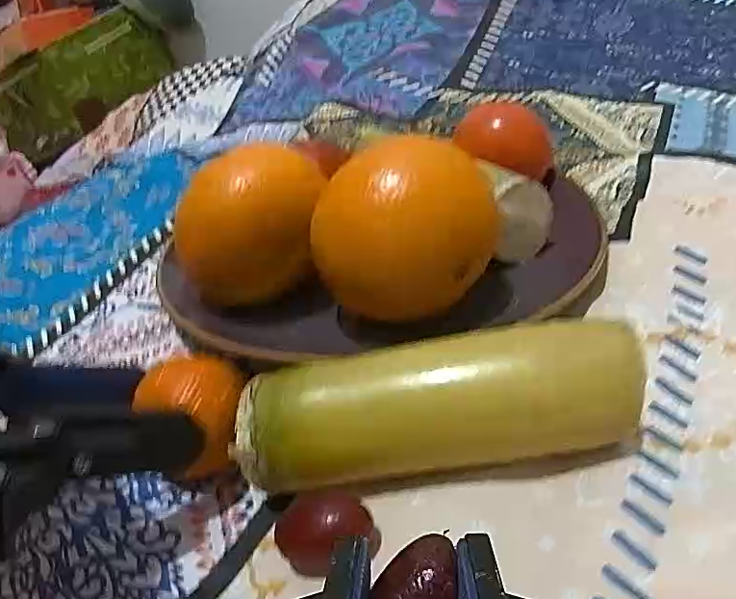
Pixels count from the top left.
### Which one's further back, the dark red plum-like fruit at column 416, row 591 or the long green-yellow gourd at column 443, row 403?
long green-yellow gourd

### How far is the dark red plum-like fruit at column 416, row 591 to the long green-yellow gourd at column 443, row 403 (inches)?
2.2

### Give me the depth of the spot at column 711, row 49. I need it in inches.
14.4

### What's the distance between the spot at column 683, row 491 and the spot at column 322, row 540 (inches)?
3.8

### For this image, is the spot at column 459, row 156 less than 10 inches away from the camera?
yes

